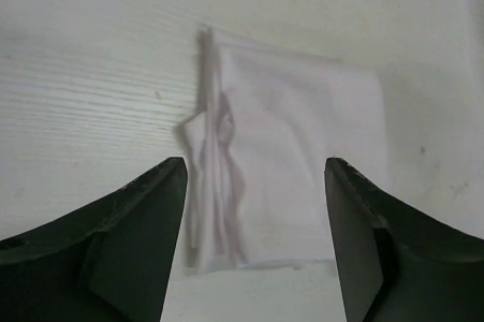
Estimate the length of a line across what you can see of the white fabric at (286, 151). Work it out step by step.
Actual size ≈ 16.0 cm
Opposite edges: (284, 53), (290, 265)
Size in pixels = √((290 − 284)² + (265 − 53)²) = 212 px
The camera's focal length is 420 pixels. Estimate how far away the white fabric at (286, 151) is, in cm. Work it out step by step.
Depth = focal length × actual size ÷ size in pixels = 420 × 16.0 ÷ 212 = 31.7 cm
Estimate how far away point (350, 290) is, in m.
0.108
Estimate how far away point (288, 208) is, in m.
0.311
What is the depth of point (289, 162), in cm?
32.0
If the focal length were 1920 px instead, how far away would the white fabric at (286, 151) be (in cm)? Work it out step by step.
Depth = focal length × actual size ÷ size in pixels = 1920 × 16.0 ÷ 212 = 144.9 cm
